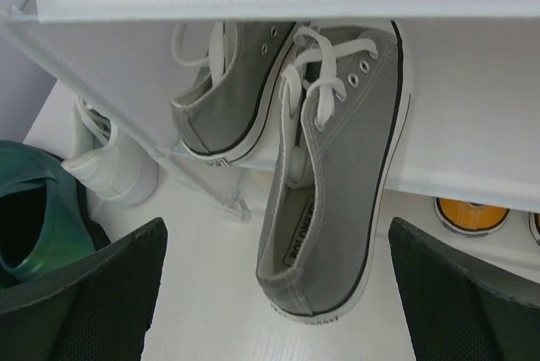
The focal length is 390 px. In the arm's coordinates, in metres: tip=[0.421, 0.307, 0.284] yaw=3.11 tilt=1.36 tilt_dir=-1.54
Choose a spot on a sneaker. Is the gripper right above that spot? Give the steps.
Sneaker: at (469, 219)
Spot straight below the gripper: (299, 253)
Gap right in the picture: about 0.107 m
Gap up in the picture: about 0.066 m
Picture right, in the arm's axes = (cos(yaw), sin(yaw)) = (cos(3.11), sin(3.11)) = (-1.000, 0.032)
Picture up, in the arm's axes = (-sin(yaw), cos(yaw)) = (-0.032, -1.000)
Move = gap right * picture right + gap up * picture up = 0.107 * (-1.000, 0.032) + 0.066 * (-0.032, -1.000) = (-0.109, -0.063) m
Goal = tip + move = (0.421, 0.307) + (-0.109, -0.063) = (0.312, 0.244) m
Distance to move = sqrt((-0.109)^2 + (-0.063)^2) = 0.126 m
Lined up (within 0.02 m)? 0.126 >= 0.02, so no
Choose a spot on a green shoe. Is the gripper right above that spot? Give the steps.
Green shoe: at (57, 232)
Spot straight below the gripper: (299, 253)
Gap right in the picture: about -0.304 m
Gap up in the picture: about 0.089 m
Picture right, in the arm's axes = (cos(yaw), sin(yaw)) = (cos(3.11), sin(3.11)) = (-1.000, 0.032)
Picture up, in the arm's axes = (-sin(yaw), cos(yaw)) = (-0.032, -1.000)
Move = gap right * picture right + gap up * picture up = -0.304 * (-1.000, 0.032) + 0.089 * (-0.032, -1.000) = (0.301, -0.099) m
Goal = tip + move = (0.421, 0.307) + (0.301, -0.099) = (0.722, 0.208) m
Distance to move = sqrt(0.301^2 + (-0.099)^2) = 0.317 m
Lined up (within 0.02 m)? 0.317 >= 0.02, so no
